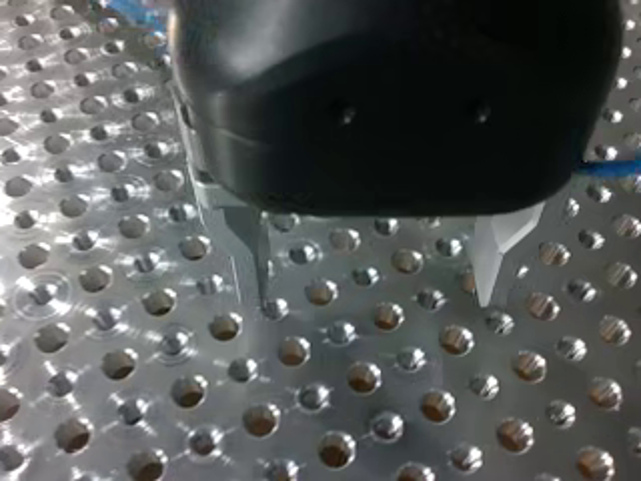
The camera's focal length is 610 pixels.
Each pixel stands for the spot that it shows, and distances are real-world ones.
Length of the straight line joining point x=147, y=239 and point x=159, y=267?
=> about 11 mm
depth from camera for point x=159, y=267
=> about 177 mm
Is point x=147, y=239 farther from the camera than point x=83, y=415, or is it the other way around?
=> point x=147, y=239
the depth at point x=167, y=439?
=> about 148 mm
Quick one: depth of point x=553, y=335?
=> about 168 mm
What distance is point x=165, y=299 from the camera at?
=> about 174 mm
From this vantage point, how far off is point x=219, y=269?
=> about 177 mm
